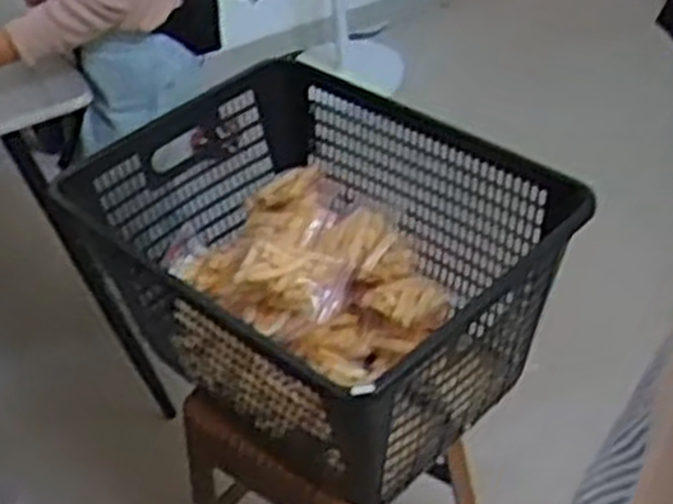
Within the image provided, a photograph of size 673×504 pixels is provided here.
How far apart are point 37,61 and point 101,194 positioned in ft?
0.819

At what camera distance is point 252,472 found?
127.0 cm

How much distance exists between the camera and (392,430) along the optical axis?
4.032 ft

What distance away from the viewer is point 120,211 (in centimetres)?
130.3

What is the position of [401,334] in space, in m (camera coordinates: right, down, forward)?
(0.084, 0.108, 1.292)

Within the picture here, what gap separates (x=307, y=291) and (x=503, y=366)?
261mm

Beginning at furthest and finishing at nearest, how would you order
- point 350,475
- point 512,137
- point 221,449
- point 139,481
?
point 512,137
point 139,481
point 221,449
point 350,475

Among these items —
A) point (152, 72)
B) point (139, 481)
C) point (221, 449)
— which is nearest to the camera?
point (221, 449)

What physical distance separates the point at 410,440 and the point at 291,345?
0.194m

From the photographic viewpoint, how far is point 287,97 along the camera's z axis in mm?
1373

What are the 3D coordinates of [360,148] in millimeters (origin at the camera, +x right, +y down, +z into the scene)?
(33, -140, 1353)

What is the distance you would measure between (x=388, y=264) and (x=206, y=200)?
0.904ft

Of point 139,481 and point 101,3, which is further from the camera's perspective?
point 139,481

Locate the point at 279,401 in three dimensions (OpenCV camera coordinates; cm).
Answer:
(-7.2, 18.6, 123.8)

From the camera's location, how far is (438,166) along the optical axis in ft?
4.176

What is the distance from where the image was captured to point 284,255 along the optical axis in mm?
1252

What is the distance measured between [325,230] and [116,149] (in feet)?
0.965

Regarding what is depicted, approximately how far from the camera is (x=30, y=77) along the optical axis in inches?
53.77

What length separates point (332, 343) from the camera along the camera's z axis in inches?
50.65

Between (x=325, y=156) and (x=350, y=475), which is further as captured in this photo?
(x=325, y=156)

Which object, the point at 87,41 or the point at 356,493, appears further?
the point at 87,41

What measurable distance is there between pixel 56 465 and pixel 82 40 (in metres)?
0.725

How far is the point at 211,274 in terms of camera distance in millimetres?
1365
